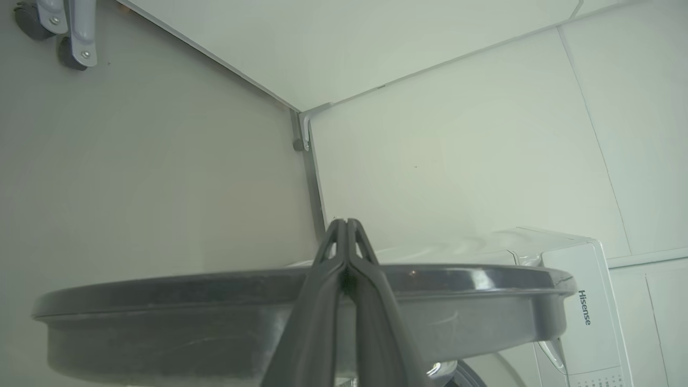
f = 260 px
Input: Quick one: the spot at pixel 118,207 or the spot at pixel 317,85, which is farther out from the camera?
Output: the spot at pixel 317,85
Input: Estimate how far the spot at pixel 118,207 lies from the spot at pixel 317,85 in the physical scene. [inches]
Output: ~31.8in
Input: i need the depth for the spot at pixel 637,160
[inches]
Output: ~30.4in
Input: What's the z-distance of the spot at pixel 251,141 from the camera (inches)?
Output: ~39.8in
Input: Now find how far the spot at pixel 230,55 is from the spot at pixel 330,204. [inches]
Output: ~27.6in
